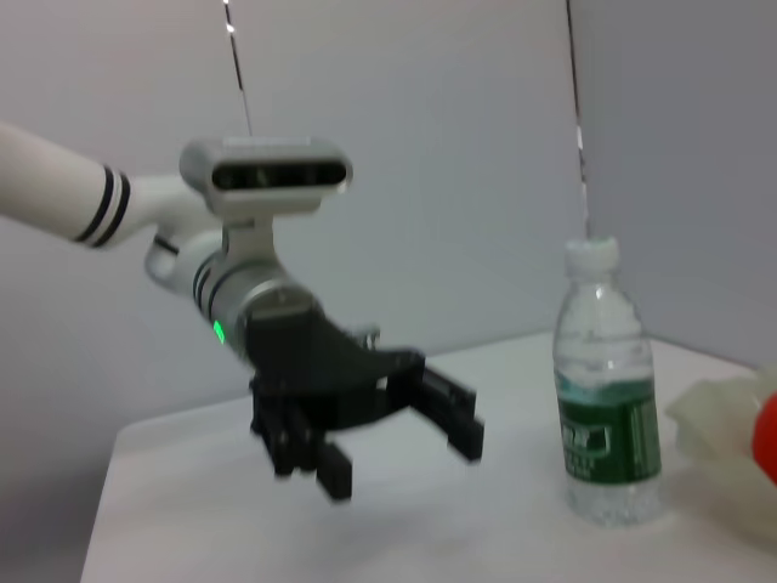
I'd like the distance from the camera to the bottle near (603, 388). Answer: About 438 mm
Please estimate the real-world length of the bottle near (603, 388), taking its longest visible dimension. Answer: About 176 mm
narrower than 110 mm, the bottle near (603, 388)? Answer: Yes
